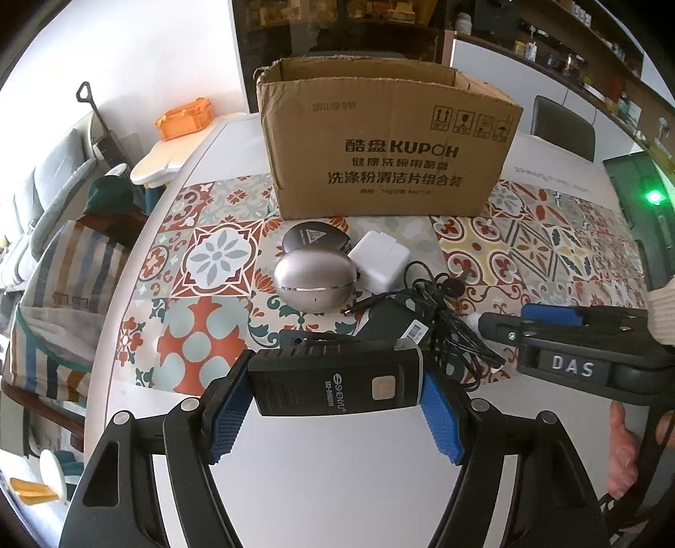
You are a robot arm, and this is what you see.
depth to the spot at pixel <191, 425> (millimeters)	62
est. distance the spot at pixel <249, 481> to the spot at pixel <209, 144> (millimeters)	522
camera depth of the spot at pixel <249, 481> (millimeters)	137
